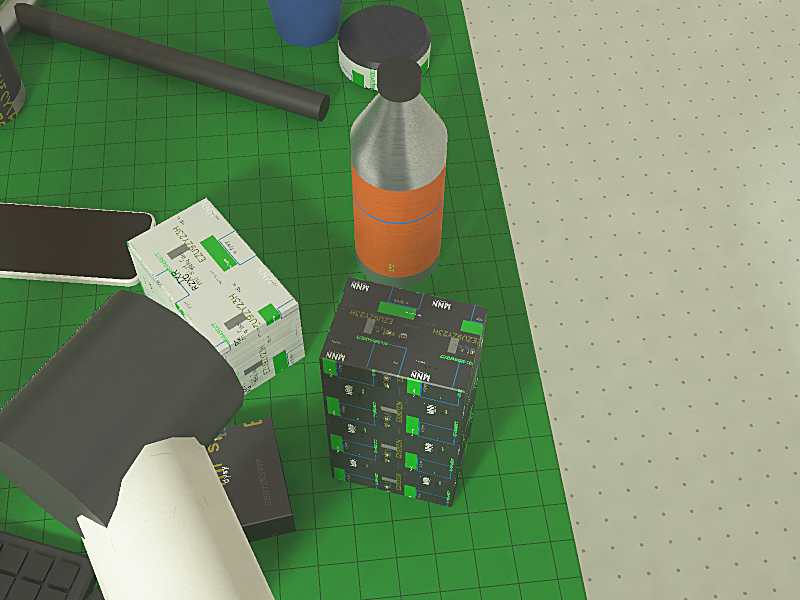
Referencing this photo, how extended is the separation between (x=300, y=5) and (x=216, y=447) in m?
0.43

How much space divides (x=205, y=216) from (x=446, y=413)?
27.1cm

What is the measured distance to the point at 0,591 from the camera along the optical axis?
70.8 cm

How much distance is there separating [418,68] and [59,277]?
1.136 ft

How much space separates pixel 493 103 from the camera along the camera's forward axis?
6.078 feet

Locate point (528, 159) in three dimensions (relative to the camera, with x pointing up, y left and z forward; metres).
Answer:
(0.233, -0.213, 1.782)

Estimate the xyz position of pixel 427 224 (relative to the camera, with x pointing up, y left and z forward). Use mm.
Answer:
(57, -21, 809)

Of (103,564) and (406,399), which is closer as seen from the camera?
(103,564)

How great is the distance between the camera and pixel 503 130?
1.82m

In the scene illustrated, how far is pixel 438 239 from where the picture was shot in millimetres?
846

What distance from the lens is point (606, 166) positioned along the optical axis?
5.823 feet

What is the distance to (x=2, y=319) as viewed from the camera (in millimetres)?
846

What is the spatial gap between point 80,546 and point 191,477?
1.462ft

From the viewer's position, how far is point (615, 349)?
1578mm

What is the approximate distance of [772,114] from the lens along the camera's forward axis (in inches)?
72.55

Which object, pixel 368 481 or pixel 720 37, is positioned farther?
pixel 720 37

